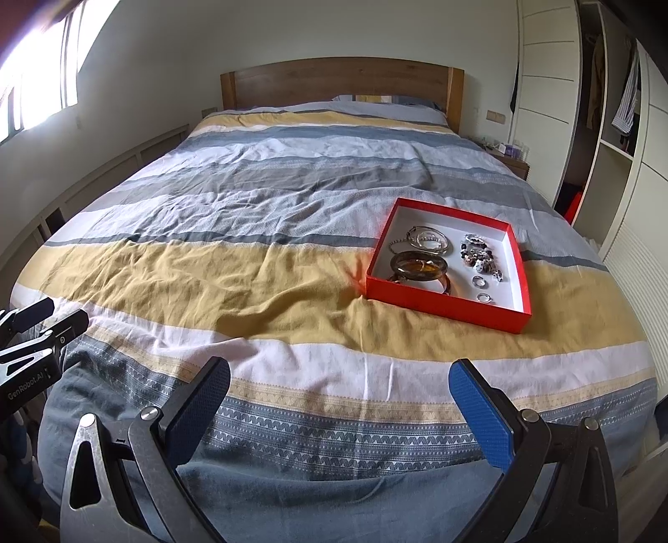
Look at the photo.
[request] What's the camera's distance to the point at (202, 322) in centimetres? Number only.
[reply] 25.7
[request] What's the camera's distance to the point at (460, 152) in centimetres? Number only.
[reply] 80.9
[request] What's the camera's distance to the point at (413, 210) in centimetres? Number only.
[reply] 41.5
